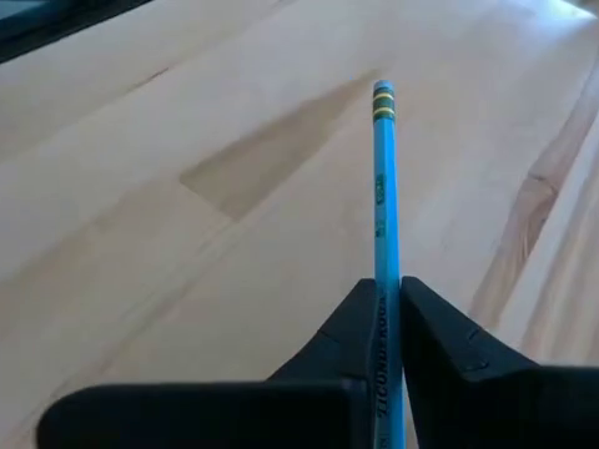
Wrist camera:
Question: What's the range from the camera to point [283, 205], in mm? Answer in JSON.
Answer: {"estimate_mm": 153}

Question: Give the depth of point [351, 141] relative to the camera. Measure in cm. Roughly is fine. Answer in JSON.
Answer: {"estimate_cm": 17}

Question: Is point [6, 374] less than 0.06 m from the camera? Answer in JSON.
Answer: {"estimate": false}

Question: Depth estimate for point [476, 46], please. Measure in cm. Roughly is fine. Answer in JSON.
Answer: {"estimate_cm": 22}

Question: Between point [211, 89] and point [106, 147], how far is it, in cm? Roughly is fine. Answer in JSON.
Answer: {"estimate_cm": 5}

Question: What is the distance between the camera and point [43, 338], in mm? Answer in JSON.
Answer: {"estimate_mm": 122}

